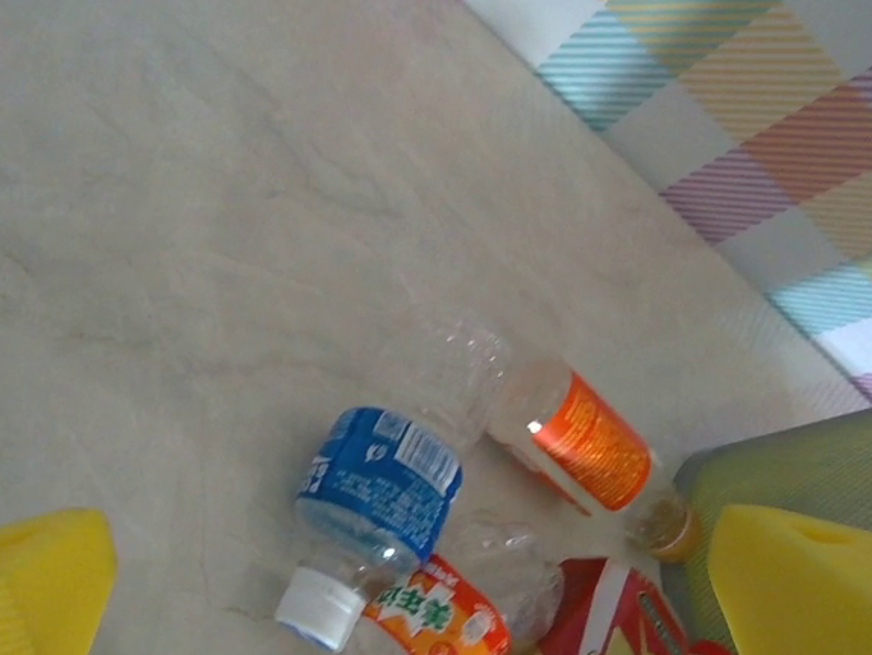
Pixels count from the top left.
> Switching this landscape shot to portrait by rotating it 90 degrees to the left, is the white cap located at (316, 611) below or above the orange-labelled bottle located at (582, 439)?
[A] below [B] above
A
> With the origin at the orange-labelled bottle located at (582, 439) and x increasing to the right in the image, is the white cap located at (316, 611)'s x coordinate negative or positive?
[A] negative [B] positive
A
